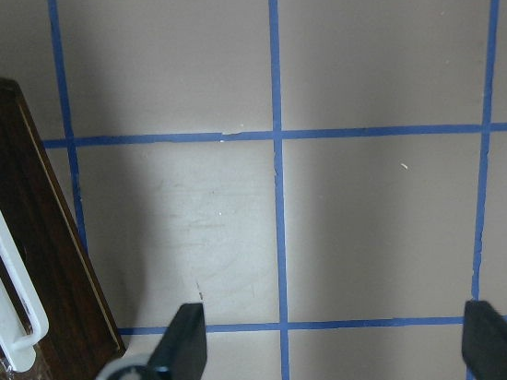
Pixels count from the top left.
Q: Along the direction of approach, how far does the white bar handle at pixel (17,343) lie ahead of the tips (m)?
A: Approx. 0.166 m.
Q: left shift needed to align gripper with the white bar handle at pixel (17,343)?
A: Yes.
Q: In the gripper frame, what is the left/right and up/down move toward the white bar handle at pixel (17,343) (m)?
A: Left 0.247 m / down 0.109 m.
